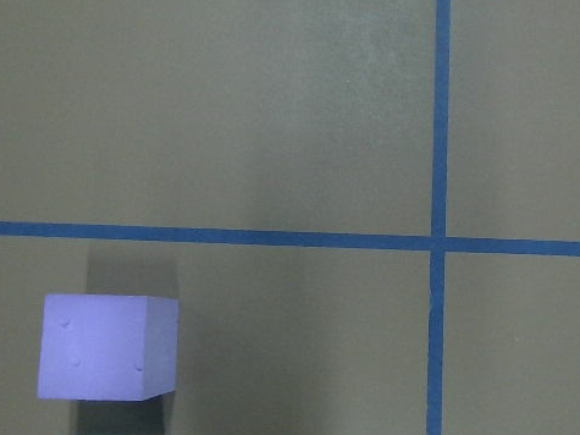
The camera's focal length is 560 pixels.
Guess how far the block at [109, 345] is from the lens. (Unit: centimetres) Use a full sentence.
The block at [109, 345] appears at a camera distance of 32.5 cm.
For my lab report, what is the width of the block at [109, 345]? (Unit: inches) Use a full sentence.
The block at [109, 345] has a width of 3.1 in.
